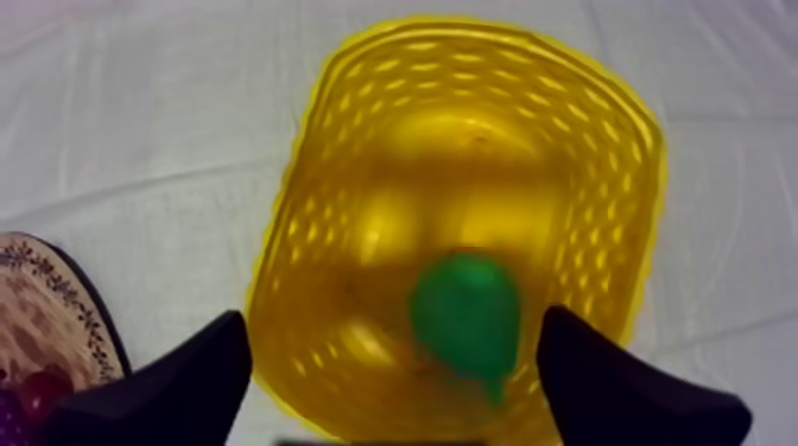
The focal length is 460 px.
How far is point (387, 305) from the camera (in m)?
0.30
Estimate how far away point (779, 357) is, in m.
0.28
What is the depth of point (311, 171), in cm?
22.8
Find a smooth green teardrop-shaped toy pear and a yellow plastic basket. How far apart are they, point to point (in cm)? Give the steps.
Smooth green teardrop-shaped toy pear: at (466, 316), depth ≈ 24.6 cm
Yellow plastic basket: at (616, 142), depth ≈ 23.6 cm
Difference in the image plane ≈ 12.7 cm
Depth difference = 24.6 - 23.6 = 1.0 cm
Straight-line distance = sqrt(difference in the image plane^2 + depth difference^2) = sqrt(12.7^2 + 1.0^2) = 12.7 cm
